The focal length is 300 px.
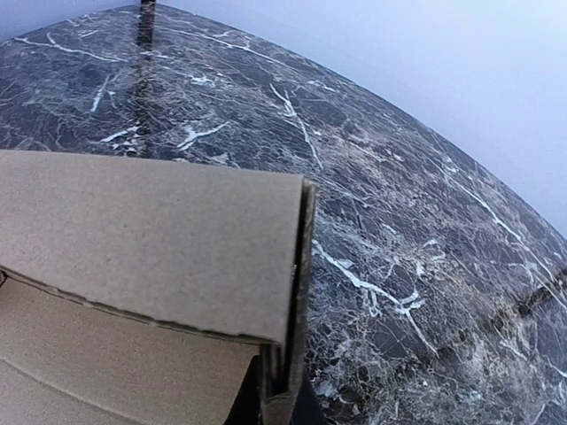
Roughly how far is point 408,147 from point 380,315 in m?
0.27

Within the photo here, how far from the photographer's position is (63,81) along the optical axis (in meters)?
0.28

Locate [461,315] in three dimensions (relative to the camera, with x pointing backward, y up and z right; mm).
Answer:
(-220, -88, 161)

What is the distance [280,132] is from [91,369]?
0.912 ft

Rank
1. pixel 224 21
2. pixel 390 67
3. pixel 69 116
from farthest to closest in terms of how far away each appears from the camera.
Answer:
pixel 224 21
pixel 390 67
pixel 69 116

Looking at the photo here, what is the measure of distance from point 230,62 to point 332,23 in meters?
0.22

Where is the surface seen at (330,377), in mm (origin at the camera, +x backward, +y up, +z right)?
(-164, -99, 33)

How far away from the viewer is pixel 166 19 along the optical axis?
493 mm

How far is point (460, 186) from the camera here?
0.36 meters

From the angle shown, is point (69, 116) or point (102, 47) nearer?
point (69, 116)

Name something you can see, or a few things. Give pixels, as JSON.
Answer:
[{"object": "raised panel", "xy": [159, 248]}]

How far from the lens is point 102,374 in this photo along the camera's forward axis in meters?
0.09

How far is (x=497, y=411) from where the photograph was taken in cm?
16.4

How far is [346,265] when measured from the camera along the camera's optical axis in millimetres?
224

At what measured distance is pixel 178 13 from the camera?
533mm

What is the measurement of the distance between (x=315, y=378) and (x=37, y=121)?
1.087ft

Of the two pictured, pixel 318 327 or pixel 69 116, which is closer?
pixel 318 327

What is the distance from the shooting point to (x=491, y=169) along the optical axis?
462mm
